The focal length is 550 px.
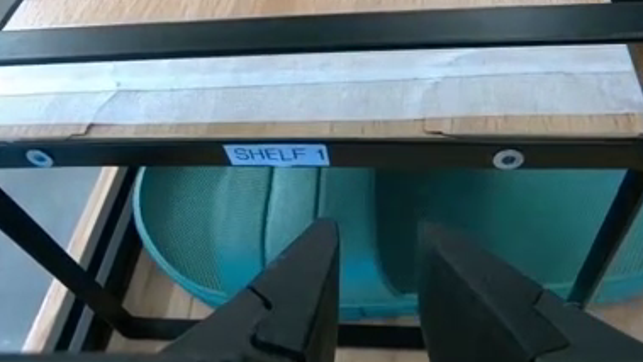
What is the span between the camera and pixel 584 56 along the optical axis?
13.9cm

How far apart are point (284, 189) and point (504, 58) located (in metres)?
0.125

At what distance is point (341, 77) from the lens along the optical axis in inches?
5.87

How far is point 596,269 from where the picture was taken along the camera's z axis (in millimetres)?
179

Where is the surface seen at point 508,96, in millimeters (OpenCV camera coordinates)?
(47, -21, 136)

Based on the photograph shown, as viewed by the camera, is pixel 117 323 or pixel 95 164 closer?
pixel 95 164

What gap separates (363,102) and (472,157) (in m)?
0.031

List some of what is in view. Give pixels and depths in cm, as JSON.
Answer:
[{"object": "green slides", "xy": [401, 231], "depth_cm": 25.3}]

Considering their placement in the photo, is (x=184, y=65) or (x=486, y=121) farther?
(x=184, y=65)

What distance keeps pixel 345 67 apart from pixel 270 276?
8.5 centimetres

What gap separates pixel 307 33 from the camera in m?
0.122

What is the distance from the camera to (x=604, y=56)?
13.8 cm

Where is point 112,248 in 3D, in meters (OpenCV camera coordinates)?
(-0.107, 0.034, 0.287)

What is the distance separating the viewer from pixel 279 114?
0.475ft

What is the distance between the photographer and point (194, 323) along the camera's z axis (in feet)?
0.897

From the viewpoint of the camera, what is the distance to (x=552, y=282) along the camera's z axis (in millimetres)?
237

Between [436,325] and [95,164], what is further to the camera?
[95,164]

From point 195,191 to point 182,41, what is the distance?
0.164m
